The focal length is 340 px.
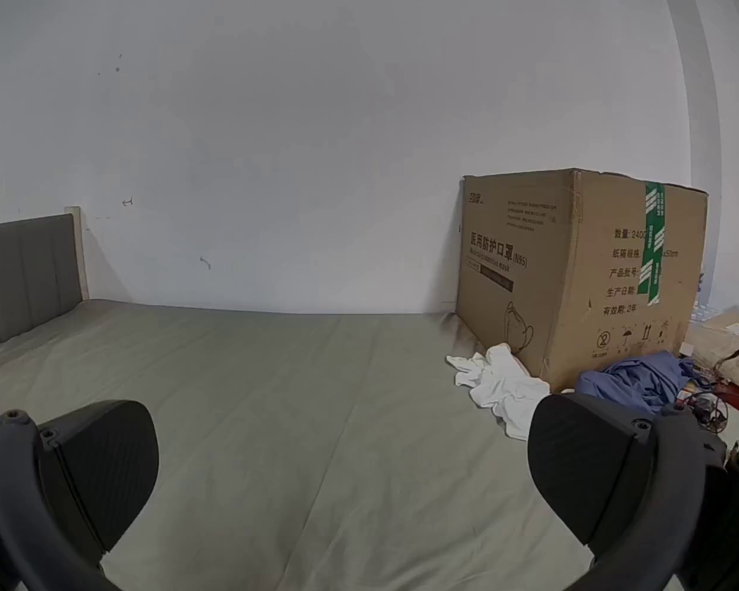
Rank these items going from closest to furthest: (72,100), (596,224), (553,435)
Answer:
(553,435)
(596,224)
(72,100)

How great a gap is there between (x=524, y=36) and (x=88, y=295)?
2.09 m

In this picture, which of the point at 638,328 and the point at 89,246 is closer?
the point at 638,328

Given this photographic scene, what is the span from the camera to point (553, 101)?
1.04 metres

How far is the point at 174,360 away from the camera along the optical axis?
762mm

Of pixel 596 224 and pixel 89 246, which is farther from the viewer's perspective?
pixel 89 246

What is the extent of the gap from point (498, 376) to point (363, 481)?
391 mm

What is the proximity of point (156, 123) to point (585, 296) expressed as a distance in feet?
4.63

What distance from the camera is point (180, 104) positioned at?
93.6 cm

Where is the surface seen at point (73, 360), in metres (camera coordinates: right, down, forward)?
(-0.757, 0.212, 0.645)

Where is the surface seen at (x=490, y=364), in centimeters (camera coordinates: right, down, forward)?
(28.5, 16.9, 76.2)

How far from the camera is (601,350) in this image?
649 millimetres

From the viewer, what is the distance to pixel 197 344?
34.34 inches

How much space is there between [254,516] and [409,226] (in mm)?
980

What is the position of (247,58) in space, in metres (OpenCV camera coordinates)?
(-0.423, -0.809, 0.911)

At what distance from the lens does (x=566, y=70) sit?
39.31 inches

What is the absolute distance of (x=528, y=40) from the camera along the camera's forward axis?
95.5 centimetres

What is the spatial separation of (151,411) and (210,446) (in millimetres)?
168

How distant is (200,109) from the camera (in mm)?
951

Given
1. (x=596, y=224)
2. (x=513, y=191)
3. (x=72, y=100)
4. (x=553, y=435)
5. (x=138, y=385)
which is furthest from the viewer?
(x=72, y=100)

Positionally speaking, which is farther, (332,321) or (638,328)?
(332,321)

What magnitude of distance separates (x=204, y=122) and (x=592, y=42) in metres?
1.64

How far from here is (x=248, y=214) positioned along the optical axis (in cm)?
108.5
